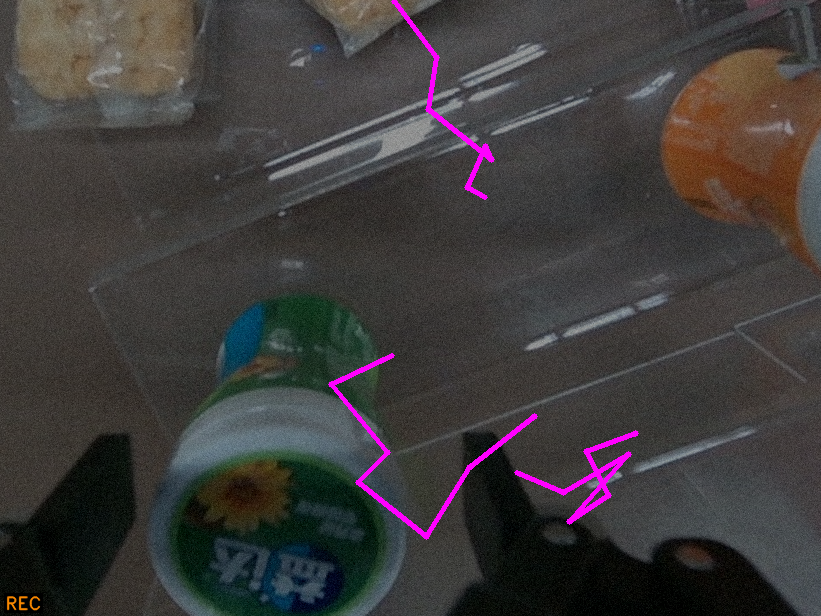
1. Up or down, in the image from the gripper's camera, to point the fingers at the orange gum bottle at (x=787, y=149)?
up
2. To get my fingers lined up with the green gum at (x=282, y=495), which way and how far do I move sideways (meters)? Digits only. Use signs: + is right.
-0.003
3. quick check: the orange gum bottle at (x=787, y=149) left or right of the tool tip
right
